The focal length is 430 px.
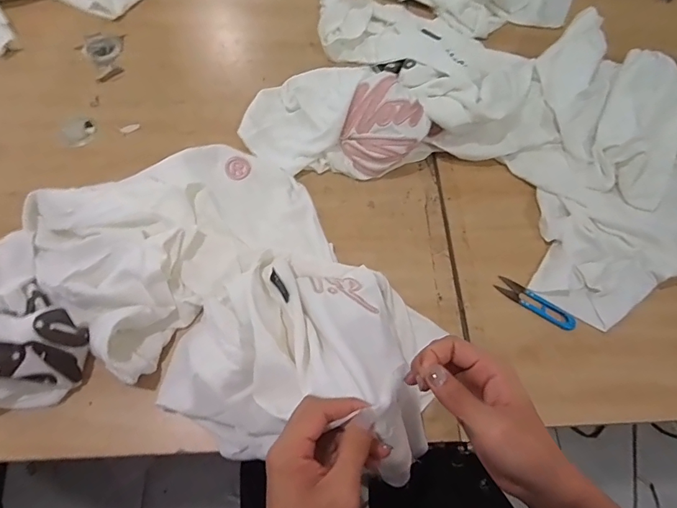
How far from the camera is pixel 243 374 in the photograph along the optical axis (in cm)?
50.9

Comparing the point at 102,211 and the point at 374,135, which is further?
the point at 374,135

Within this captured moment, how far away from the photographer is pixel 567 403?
582 millimetres

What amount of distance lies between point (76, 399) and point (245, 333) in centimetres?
23.5

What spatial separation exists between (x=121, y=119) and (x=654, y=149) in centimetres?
88.4

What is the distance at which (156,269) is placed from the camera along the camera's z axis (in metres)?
0.55

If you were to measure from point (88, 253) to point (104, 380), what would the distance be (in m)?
0.17

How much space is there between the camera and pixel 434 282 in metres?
0.64

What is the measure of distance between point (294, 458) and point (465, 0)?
0.95 metres

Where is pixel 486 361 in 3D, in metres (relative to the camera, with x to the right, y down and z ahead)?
(0.127, 0.092, 0.367)

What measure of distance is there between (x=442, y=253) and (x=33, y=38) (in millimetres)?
862

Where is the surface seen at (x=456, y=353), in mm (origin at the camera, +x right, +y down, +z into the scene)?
(104, 87, 377)

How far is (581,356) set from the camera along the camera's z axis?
0.61 m

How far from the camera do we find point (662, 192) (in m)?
0.68

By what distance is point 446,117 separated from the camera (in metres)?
0.69

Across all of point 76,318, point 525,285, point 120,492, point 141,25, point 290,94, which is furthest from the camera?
point 120,492

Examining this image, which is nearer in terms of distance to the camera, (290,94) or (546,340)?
(546,340)

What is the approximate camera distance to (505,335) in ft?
2.00

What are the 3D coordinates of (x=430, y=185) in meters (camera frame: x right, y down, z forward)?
(0.155, -0.114, 0.719)

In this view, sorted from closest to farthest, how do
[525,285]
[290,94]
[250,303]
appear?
1. [250,303]
2. [525,285]
3. [290,94]

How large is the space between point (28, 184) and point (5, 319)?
11.22 inches

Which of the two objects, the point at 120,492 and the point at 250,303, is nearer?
the point at 250,303

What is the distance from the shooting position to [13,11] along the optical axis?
2.724ft
